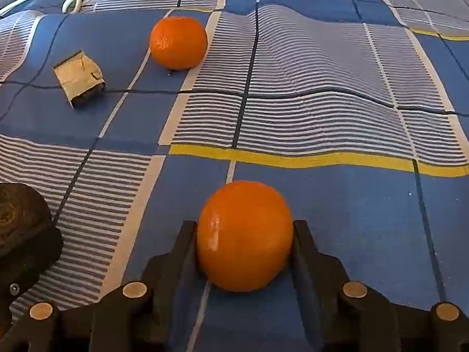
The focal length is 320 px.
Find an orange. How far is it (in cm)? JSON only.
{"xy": [245, 221], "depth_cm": 10.1}
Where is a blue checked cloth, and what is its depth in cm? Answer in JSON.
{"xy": [449, 149], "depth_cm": 15.1}
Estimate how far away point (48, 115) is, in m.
0.18
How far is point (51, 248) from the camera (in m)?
0.11
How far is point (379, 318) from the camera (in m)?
0.06
